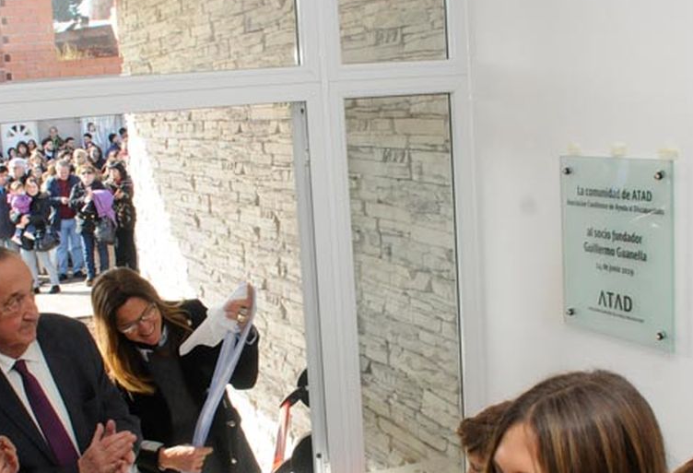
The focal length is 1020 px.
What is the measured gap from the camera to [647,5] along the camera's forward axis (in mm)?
2372

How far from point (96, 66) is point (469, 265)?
4.08ft

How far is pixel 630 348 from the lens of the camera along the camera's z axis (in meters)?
2.53

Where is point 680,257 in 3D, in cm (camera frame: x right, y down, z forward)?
(75, 5, 233)

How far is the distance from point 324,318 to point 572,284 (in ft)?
2.40

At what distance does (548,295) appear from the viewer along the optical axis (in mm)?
2825

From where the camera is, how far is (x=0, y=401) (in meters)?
2.73

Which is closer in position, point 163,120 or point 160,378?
point 160,378

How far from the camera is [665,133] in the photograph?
7.71 ft

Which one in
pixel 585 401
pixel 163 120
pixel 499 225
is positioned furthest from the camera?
pixel 163 120

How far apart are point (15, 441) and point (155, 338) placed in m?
0.64

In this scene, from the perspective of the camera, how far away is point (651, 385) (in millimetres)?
2473

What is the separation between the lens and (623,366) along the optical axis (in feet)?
8.39

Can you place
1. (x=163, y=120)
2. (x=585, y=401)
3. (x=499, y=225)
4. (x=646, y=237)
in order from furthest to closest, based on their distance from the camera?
(x=163, y=120) > (x=499, y=225) > (x=646, y=237) > (x=585, y=401)

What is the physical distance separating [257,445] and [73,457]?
866 millimetres

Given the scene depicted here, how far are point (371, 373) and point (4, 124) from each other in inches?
50.9

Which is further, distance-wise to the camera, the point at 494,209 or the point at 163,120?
the point at 163,120

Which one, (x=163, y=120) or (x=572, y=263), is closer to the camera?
(x=572, y=263)

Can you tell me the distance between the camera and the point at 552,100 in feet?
8.91

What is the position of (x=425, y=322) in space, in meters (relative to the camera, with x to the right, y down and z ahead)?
(0.24, 0.27, 3.20)

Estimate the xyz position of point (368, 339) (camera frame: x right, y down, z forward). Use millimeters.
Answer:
(65, 315, 3114)

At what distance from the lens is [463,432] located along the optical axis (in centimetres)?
217

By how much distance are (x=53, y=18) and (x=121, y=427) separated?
1.20m
